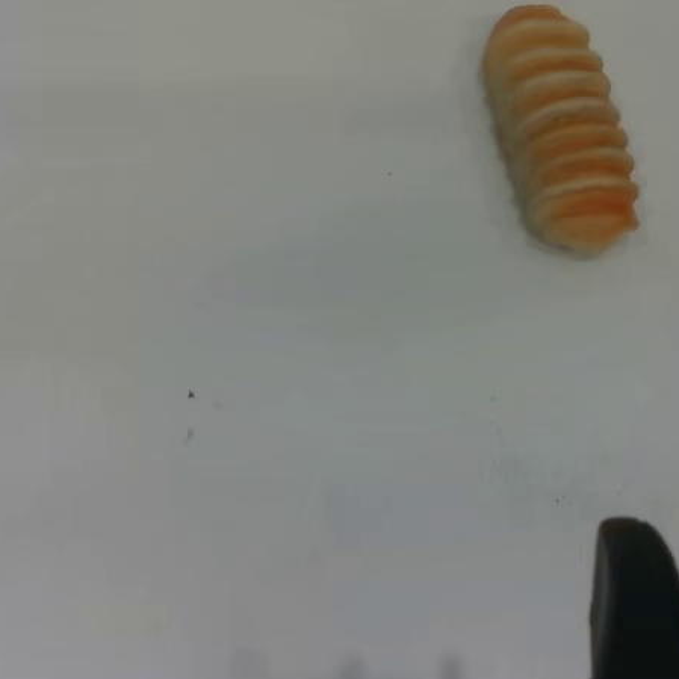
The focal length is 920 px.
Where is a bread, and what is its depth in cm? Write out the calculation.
Pixel: (563, 127)
Edge pixels: (498, 149), (617, 110)
Size in pixels = sqrt((617 - 498)^2 + (149 - 110)^2) = 125 px
Actual size ≈ 7.0 cm
Depth = focal length * actual size / size in pixels = 920 * 7.0 / 125 = 51.5 cm
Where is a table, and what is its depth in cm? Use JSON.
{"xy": [248, 378], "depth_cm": 48.0}
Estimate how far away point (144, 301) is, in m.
0.49
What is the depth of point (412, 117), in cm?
53.5
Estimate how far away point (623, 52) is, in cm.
55.7
